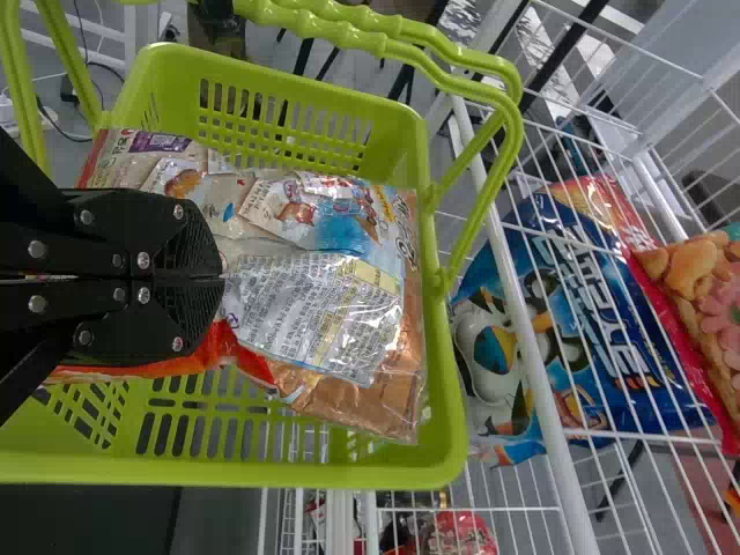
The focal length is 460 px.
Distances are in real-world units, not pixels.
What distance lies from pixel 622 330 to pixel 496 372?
128 mm

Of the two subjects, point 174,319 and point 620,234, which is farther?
point 620,234

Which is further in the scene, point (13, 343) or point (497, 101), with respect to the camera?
point (497, 101)

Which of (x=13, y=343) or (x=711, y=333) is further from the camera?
(x=711, y=333)

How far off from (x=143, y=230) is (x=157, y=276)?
16 mm

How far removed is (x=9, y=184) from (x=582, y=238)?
0.462 m

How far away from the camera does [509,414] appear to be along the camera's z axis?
1.506ft

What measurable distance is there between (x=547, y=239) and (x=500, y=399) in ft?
0.565

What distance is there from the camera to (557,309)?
17.59 inches

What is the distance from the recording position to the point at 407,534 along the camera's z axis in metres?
0.579

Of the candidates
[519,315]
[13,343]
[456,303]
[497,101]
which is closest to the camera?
[13,343]

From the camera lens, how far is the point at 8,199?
97mm

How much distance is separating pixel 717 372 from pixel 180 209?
36.3cm

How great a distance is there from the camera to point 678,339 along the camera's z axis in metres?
0.352

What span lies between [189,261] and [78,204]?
5.1 cm

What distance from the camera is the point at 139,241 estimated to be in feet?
0.426

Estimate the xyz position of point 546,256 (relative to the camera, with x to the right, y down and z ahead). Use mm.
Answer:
(175, -19, 467)

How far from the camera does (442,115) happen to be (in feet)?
1.554

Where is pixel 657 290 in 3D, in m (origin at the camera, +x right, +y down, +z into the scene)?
(0.232, 0.013, 0.373)

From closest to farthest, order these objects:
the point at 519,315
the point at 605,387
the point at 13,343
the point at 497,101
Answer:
the point at 13,343, the point at 497,101, the point at 519,315, the point at 605,387

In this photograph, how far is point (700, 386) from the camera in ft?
1.097

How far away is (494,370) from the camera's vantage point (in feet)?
1.568

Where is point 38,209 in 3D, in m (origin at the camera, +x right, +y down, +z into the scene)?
(-0.076, -0.015, 0.101)
